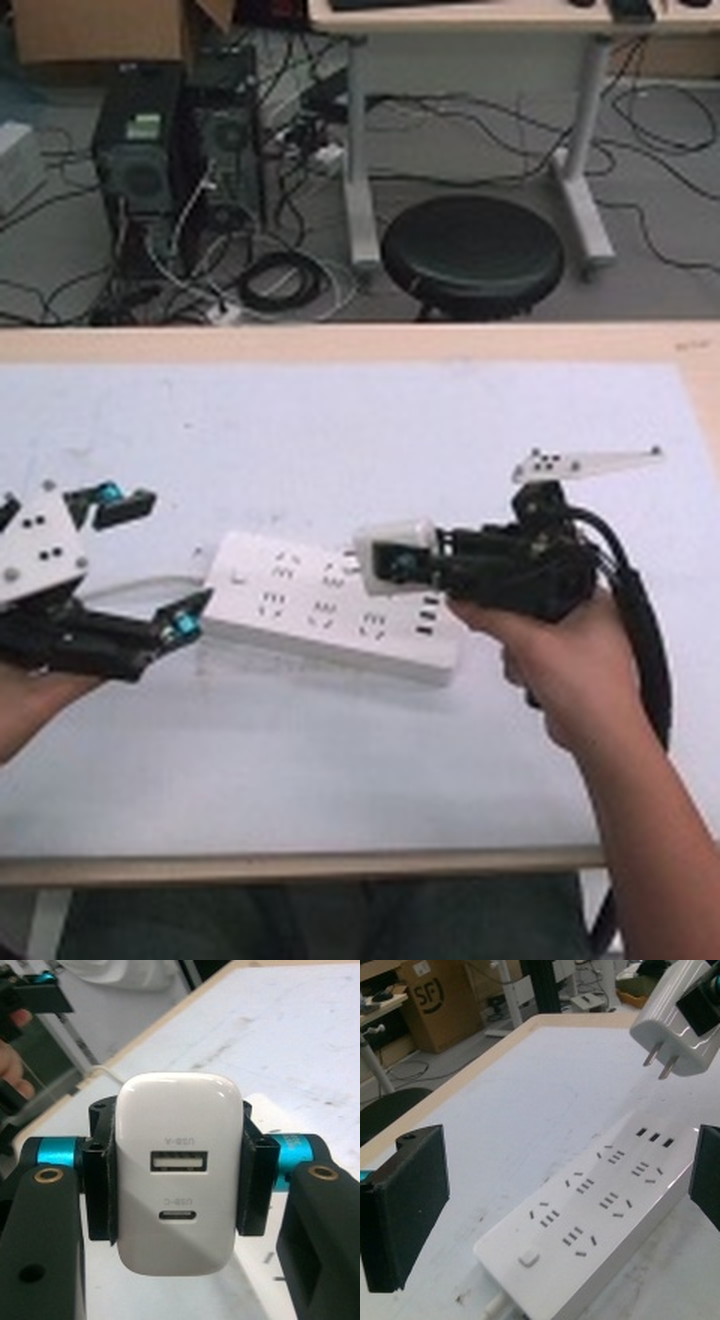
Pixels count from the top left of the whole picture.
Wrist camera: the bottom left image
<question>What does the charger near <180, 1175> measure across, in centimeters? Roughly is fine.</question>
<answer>Around 3cm.</answer>
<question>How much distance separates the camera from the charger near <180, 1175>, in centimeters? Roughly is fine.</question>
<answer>Around 9cm.</answer>
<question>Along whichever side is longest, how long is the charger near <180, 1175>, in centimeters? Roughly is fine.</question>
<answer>Around 6cm.</answer>
